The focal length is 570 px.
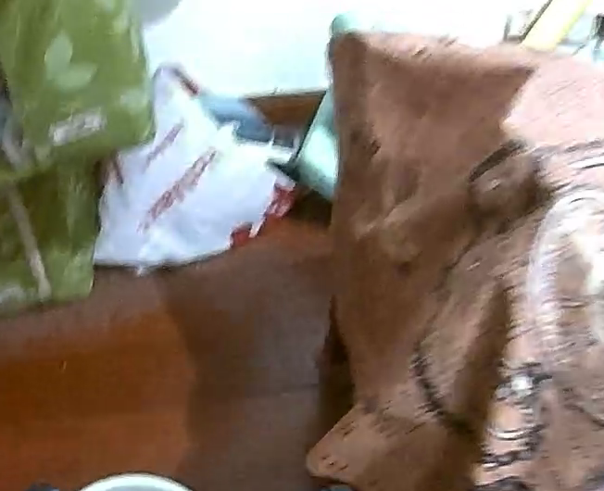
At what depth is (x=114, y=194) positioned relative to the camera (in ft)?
2.869

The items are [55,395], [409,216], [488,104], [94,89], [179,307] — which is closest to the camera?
[488,104]

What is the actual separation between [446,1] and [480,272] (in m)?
0.937

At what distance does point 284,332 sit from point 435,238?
0.495m

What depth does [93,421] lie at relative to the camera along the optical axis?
727mm

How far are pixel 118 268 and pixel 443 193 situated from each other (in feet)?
2.218

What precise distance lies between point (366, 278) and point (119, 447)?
0.445 metres

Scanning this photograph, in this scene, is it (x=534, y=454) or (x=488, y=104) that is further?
(x=488, y=104)

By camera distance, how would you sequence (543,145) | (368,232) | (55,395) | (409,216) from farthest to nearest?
(55,395) → (368,232) → (409,216) → (543,145)

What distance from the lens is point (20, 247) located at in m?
0.758

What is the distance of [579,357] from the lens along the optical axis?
282 mm

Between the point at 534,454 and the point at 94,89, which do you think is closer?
the point at 534,454

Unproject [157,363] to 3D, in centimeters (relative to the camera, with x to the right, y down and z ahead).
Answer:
(-21.0, 17.1, 79.9)

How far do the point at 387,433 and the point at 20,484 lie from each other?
562 millimetres

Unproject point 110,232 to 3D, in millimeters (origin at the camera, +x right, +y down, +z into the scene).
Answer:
(-303, -27, 881)

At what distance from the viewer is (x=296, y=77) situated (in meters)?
1.137

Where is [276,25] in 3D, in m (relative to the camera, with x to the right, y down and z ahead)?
(-0.032, -0.425, 1.046)

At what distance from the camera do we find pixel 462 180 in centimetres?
36.9

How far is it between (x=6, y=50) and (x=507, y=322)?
1.606 feet

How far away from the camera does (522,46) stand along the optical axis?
432 mm

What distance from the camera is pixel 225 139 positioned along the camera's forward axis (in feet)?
2.793

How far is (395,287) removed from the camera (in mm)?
436

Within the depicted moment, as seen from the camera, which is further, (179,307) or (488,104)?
(179,307)
